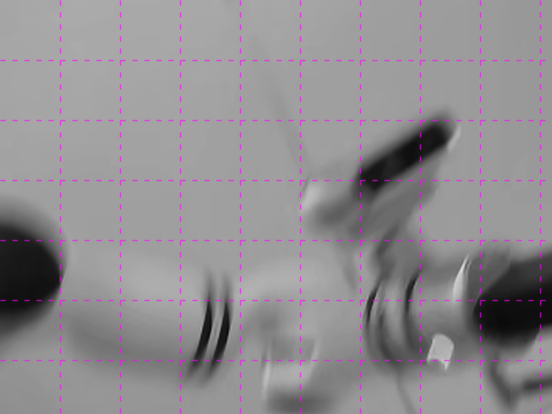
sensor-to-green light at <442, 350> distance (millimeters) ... 488
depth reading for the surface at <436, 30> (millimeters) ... 904
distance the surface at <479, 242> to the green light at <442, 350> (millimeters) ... 435
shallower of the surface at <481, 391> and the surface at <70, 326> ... surface at <70, 326>
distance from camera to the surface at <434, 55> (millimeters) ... 904
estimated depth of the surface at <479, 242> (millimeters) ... 907
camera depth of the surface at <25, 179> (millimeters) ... 897
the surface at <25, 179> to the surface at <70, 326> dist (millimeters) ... 397
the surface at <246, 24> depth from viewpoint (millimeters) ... 899
